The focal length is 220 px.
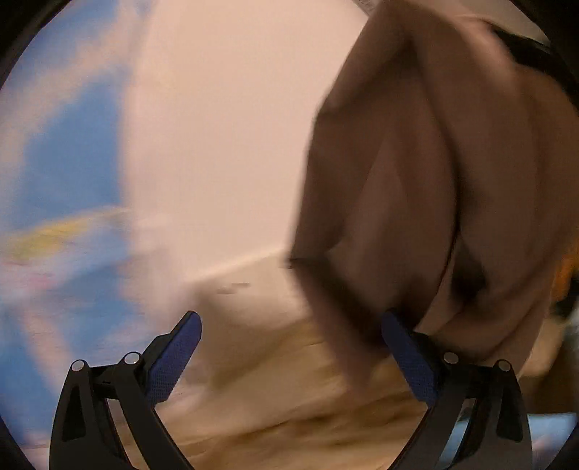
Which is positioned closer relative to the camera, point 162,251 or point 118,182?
point 118,182

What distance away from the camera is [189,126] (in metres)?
0.17

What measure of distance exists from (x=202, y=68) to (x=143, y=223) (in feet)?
0.57

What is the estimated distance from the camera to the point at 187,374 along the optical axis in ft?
0.60

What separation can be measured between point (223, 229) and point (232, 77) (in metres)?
0.18

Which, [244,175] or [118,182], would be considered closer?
[118,182]

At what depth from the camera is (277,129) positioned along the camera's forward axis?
0.26 meters

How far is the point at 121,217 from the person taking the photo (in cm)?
14.1

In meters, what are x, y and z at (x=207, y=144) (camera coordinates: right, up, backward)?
(-0.079, 0.100, -0.191)

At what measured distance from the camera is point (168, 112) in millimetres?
156

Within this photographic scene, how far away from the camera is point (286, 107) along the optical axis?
0.865 feet

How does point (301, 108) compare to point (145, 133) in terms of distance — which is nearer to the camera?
point (145, 133)

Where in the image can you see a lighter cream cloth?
(290, 390)

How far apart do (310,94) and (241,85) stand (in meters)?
0.14

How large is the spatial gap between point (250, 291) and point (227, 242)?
0.197 feet

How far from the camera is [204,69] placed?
0.555ft

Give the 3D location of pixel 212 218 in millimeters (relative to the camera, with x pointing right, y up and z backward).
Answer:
(-73, 28, -204)

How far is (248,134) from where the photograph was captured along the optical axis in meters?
0.22
